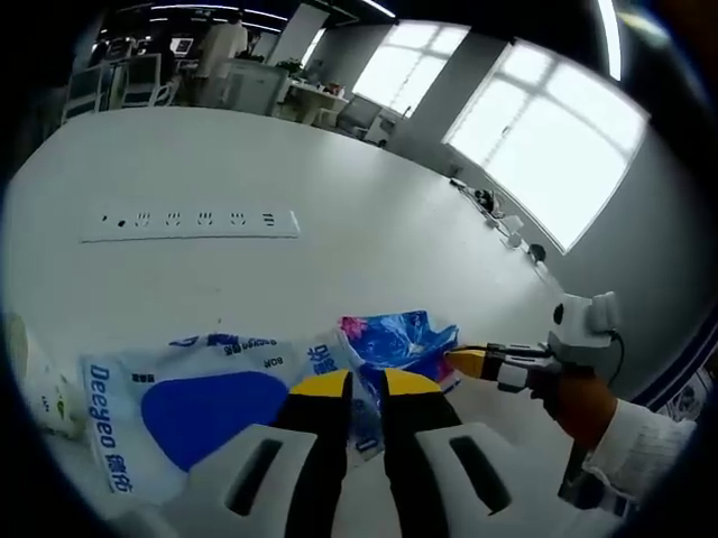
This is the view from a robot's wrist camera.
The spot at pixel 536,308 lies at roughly 57.3 centimeters from the camera.
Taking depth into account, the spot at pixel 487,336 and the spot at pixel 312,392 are 33.9 centimeters apart.
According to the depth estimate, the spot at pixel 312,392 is 8.8 centimeters from the camera.
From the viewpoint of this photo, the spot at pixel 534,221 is 164.3 centimeters away.
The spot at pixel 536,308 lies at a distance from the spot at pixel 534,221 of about 151.6 centimeters.
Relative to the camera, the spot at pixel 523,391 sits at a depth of 28.2 centimeters.
